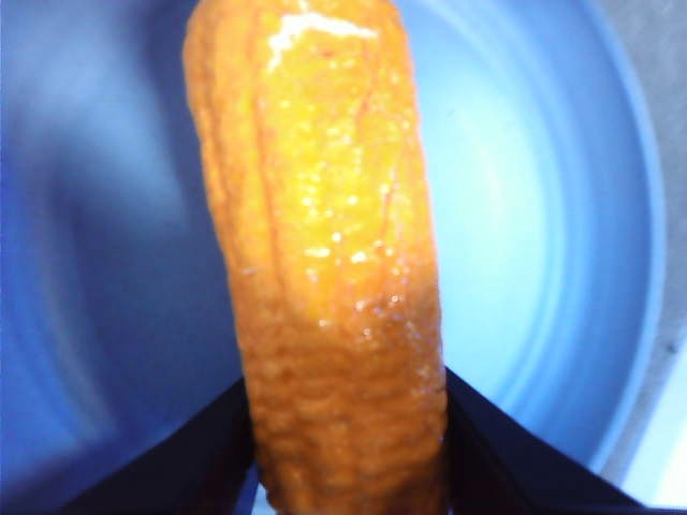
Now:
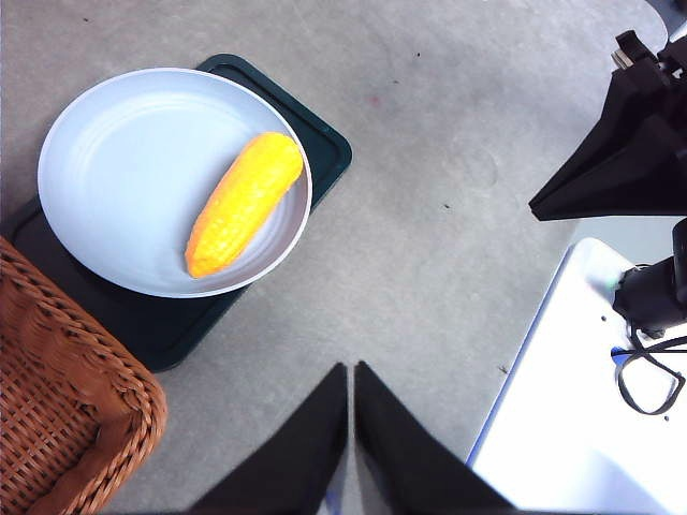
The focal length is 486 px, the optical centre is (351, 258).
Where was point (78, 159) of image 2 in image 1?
out of view
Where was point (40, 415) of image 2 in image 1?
out of view
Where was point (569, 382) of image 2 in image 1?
out of view
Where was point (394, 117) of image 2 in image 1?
out of view
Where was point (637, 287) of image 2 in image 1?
out of view
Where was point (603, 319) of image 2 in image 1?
out of view
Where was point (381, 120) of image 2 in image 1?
out of view
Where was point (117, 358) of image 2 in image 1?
out of view
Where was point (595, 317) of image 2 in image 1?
out of view
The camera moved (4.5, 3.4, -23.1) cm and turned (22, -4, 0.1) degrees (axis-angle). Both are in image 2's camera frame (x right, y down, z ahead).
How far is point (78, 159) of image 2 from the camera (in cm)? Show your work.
Match in image 1: out of view, so can't triangulate
Estimated depth ≈ 38.5 cm
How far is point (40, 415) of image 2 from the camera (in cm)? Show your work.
Match in image 1: out of view, so can't triangulate
Estimated depth ≈ 31.8 cm
